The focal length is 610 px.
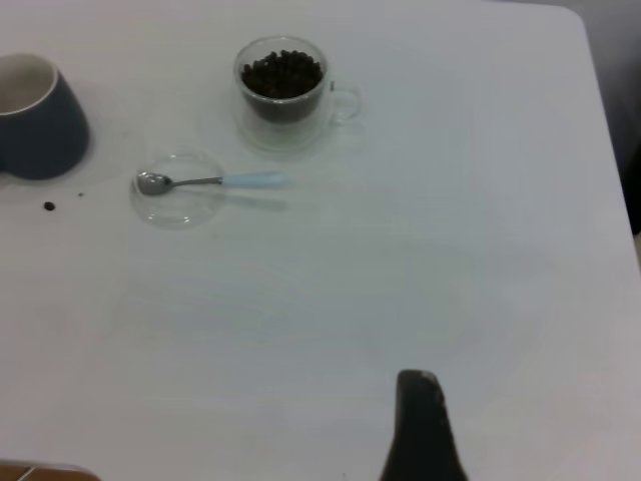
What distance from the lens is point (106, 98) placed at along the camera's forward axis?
2.084 feet

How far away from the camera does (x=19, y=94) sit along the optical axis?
548 millimetres

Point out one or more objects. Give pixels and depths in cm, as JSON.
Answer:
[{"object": "lid", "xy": [177, 191], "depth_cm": 57.3}]

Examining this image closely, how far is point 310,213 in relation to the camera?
56.3 cm

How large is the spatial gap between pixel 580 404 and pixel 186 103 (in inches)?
18.11

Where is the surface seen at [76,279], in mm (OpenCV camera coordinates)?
(-204, 28, 524)

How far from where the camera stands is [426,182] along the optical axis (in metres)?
0.582

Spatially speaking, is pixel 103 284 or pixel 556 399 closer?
pixel 556 399

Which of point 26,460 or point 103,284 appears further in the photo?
point 103,284

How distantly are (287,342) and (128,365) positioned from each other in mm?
127

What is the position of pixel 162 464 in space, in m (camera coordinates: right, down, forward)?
(-0.111, 0.159, 0.446)

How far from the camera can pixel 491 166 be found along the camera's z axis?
0.594m

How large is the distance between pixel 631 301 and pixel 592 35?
0.457 meters

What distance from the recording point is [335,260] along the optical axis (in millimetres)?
537

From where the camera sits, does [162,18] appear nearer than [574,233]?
No

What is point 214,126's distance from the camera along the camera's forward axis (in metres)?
0.617

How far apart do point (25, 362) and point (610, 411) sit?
1.493ft

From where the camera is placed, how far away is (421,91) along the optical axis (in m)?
0.645
